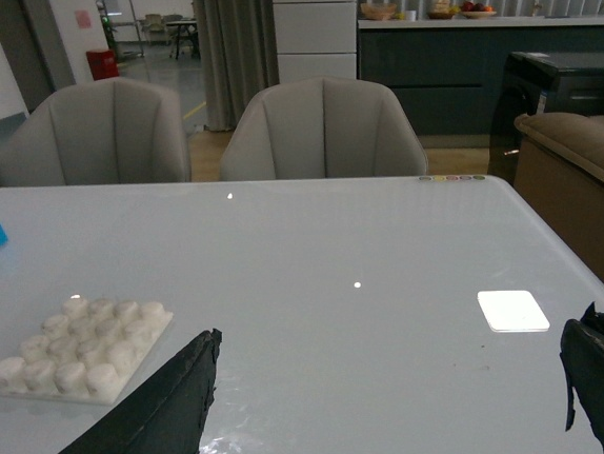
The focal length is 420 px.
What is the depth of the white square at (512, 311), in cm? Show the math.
Real size ≈ 7.1 cm
Edges: (483, 311), (541, 311)
Size in the image = 541 - 483 = 58 px
Depth = focal length * real size / size in the image = 420 * 7.1 / 58 = 51.4 cm
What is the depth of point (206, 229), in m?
0.702
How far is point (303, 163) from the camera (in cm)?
102.2
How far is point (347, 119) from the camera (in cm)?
100.2
